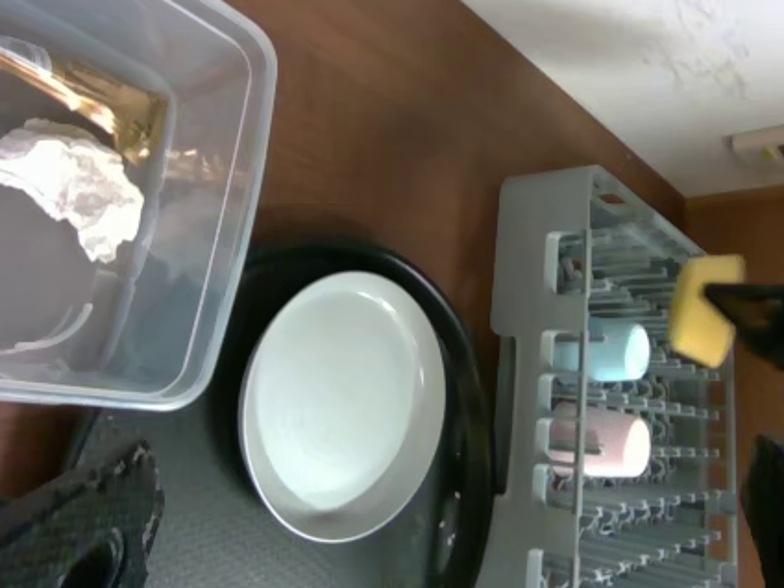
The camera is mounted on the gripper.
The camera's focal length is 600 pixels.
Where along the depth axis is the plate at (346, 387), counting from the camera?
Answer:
448 mm
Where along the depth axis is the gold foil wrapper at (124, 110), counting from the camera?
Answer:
314 mm
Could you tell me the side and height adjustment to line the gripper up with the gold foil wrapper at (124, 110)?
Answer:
174 mm left, then 3 mm up
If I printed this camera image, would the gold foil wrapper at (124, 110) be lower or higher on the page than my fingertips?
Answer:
higher
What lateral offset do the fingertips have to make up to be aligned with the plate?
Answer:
81 mm left
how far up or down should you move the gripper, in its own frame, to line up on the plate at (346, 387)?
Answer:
212 mm down
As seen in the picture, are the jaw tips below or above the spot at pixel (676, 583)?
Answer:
above
